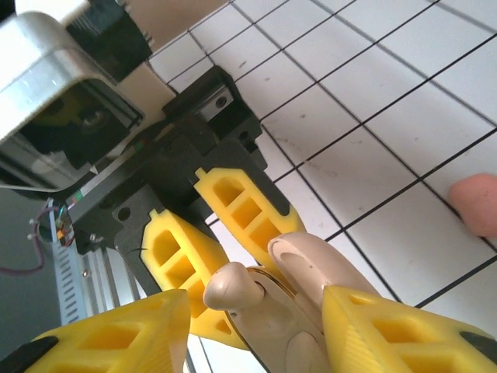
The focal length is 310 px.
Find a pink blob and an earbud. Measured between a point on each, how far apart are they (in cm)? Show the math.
Pink blob: pixel (477, 203), depth ≈ 28.7 cm
Earbud: pixel (231, 286), depth ≈ 9.3 cm
Difference in the image plane ≈ 22.3 cm
Depth difference = 28.7 - 9.3 = 19.4 cm
Distance = √(difference in the image plane² + depth difference²) = √(22.3² + 19.4²) = 29.6 cm
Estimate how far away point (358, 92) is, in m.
0.409
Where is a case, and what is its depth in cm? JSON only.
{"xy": [292, 338], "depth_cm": 9.9}
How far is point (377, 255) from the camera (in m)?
0.314
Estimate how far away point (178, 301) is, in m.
0.081
